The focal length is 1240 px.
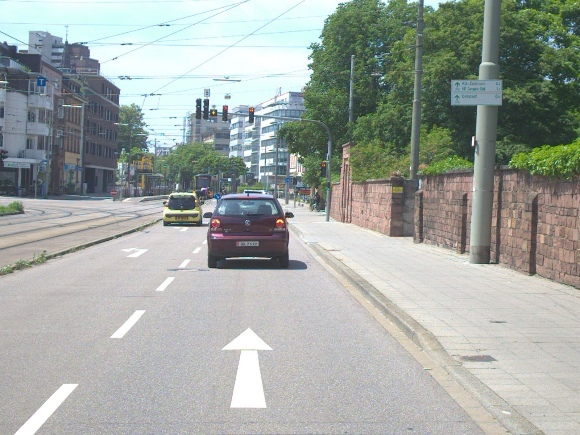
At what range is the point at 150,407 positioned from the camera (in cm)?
879

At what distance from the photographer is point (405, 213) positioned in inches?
1638

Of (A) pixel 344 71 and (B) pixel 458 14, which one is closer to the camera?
(B) pixel 458 14

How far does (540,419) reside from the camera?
829 cm

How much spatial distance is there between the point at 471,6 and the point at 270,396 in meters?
58.5

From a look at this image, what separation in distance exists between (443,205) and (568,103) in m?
31.5

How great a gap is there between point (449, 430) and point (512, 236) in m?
16.8

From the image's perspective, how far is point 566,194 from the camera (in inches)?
798

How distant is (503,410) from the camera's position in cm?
860

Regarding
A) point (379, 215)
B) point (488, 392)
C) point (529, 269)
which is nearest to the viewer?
point (488, 392)

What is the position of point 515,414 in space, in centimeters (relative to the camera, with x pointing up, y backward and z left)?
(-134, -850, -154)

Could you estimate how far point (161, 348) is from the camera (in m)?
11.8

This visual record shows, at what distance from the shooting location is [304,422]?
26.8 feet

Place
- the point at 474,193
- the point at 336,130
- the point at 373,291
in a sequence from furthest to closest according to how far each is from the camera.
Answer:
the point at 336,130
the point at 474,193
the point at 373,291

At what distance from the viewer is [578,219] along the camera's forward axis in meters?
19.4

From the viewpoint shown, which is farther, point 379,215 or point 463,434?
point 379,215

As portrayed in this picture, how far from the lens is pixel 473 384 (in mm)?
9741

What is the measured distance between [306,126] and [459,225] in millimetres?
46379

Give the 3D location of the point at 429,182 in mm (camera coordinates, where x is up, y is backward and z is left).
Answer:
(1175, -41647, -4661)

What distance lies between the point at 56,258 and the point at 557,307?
13195 millimetres

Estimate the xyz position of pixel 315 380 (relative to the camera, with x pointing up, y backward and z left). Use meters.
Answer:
(-1.30, -9.99, -0.21)

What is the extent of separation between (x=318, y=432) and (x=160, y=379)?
2.54 m

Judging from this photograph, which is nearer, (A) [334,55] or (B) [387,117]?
(B) [387,117]
